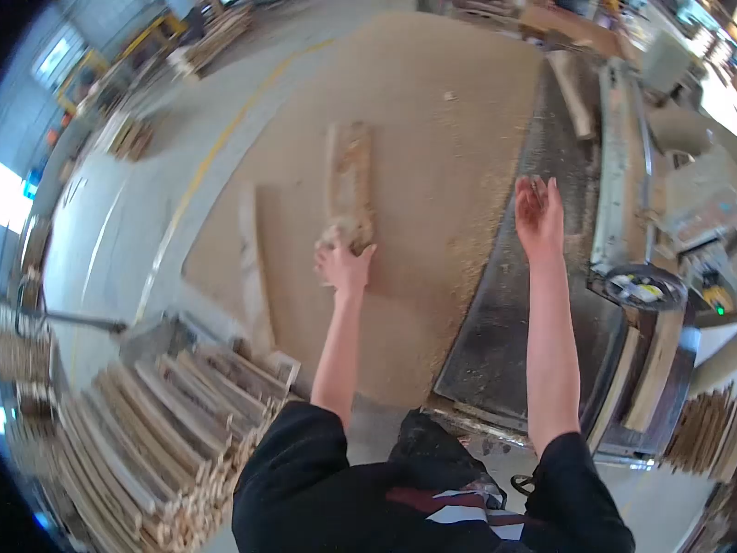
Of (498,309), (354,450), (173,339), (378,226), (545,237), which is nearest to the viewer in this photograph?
(545,237)

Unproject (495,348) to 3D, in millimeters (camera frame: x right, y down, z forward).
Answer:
(275, 162, 565)

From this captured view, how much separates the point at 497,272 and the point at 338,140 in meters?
0.55

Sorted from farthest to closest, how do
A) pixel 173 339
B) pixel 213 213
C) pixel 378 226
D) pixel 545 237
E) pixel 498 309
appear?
pixel 173 339 > pixel 213 213 > pixel 378 226 > pixel 498 309 > pixel 545 237

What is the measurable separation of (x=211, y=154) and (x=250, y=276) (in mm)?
1667

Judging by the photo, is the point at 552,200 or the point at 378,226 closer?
the point at 552,200

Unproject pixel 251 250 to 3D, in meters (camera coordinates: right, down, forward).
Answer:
(-0.310, -0.065, 0.701)

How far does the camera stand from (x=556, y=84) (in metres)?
0.65

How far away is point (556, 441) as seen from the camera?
0.27 m

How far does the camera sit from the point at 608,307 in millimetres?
524

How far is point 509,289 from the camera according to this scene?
0.59 metres

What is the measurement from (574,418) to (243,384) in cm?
117.5

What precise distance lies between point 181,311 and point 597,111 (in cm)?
230.9

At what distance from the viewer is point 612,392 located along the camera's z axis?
0.44 metres

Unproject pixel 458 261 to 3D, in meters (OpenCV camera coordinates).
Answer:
(0.210, -0.036, 0.639)

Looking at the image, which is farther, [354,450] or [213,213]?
[354,450]

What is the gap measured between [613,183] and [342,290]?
0.72 m

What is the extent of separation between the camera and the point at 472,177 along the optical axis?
664 millimetres

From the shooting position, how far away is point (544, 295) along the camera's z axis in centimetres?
36.8

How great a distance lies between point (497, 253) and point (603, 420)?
1.652 ft

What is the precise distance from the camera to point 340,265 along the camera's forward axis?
1.995ft

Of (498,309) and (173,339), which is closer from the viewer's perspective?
(498,309)

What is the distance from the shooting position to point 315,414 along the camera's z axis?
1.175ft
